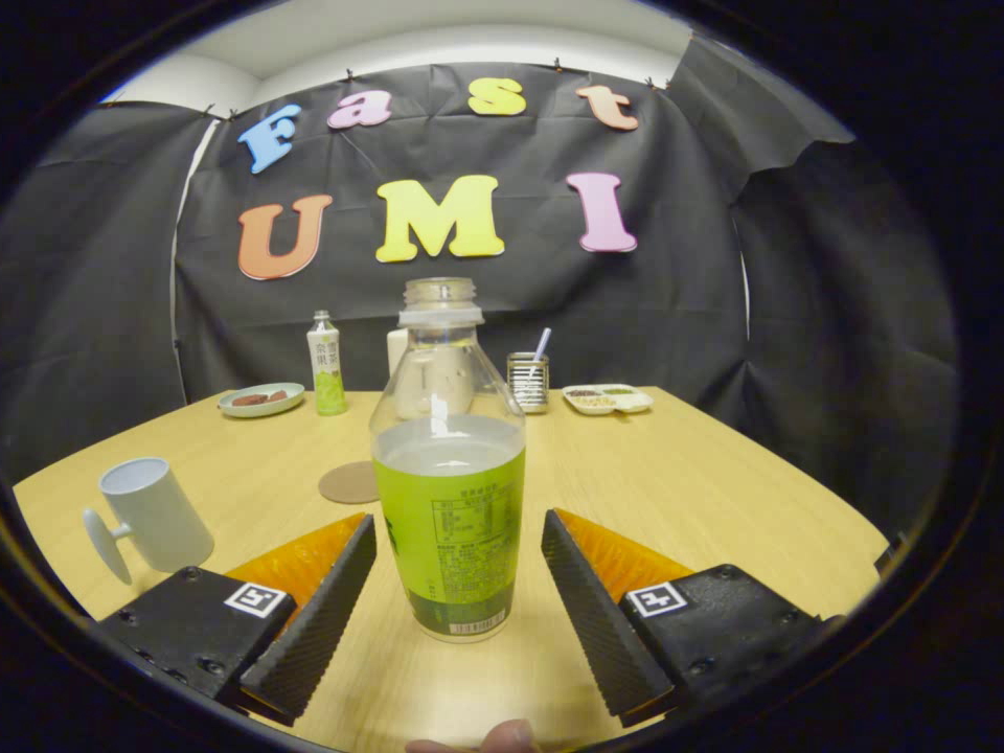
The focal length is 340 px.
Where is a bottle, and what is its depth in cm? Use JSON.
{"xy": [447, 419], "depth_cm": 11.8}
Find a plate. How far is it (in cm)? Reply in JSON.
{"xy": [242, 411], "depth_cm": 56.8}
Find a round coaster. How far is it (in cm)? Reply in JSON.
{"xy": [349, 487], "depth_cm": 32.9}
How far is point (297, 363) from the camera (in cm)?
82.3
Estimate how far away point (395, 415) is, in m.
0.123
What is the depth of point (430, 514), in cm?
11.4
